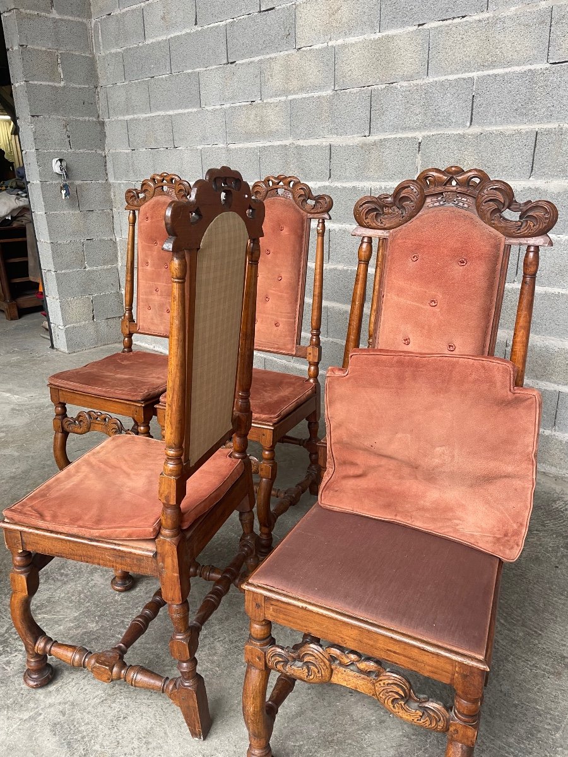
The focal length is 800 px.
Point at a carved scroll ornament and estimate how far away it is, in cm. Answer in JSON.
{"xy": [293, 193], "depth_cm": 282.0}
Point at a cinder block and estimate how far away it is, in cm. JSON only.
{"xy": [490, 42], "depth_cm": 289.8}
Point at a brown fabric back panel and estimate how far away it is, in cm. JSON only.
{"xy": [216, 330], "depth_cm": 193.6}
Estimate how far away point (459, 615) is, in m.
1.732
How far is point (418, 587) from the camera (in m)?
1.795
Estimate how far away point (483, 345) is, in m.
2.262
